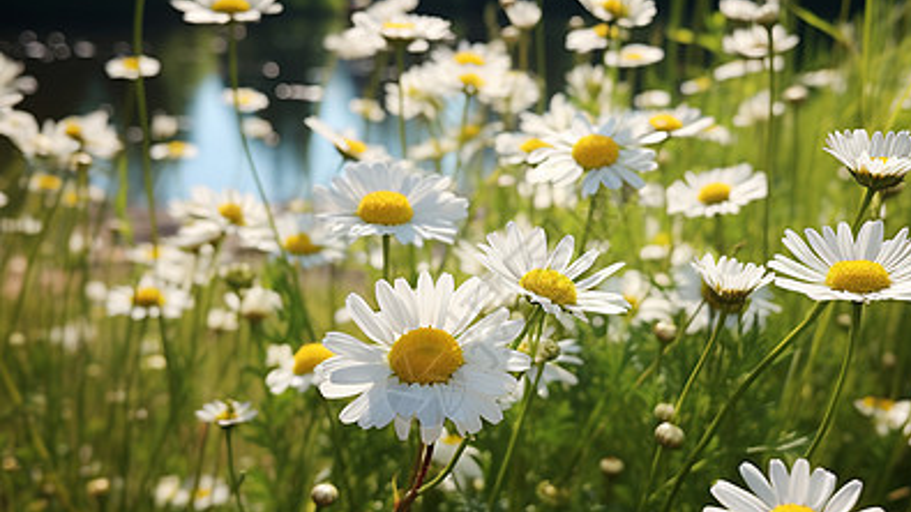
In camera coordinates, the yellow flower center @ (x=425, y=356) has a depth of 12in.
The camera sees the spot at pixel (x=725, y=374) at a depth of 15in.
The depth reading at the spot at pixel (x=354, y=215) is 15in.
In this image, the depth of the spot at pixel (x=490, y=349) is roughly 12in.
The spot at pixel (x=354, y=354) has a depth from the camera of 12in.
